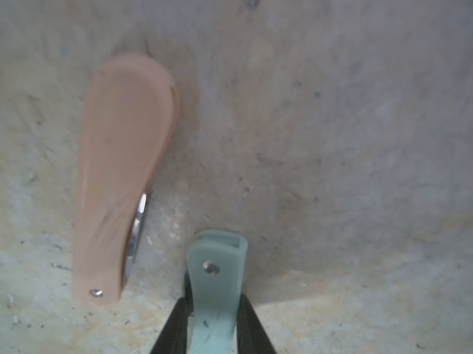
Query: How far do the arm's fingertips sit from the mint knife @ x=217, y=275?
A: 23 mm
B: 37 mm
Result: A: 23 mm
